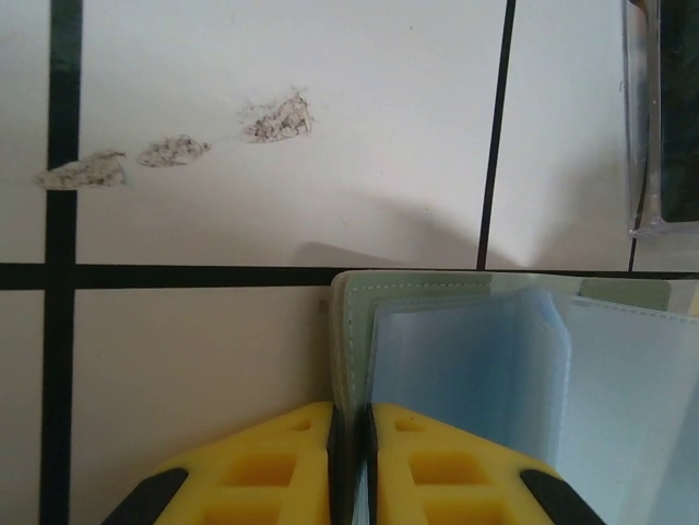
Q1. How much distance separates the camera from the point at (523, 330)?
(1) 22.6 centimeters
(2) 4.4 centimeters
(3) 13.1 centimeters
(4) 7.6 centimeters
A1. (3) 13.1 centimeters

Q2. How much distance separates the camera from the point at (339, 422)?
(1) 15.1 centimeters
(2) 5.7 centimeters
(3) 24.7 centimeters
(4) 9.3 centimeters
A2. (4) 9.3 centimeters

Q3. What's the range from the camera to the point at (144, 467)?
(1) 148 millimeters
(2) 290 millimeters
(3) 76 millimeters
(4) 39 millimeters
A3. (3) 76 millimeters

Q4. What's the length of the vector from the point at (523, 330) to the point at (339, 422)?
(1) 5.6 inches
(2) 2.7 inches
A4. (2) 2.7 inches

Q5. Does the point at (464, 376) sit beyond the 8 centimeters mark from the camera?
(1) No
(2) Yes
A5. (2) Yes

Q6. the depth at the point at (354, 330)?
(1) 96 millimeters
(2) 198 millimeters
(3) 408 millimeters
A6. (1) 96 millimeters

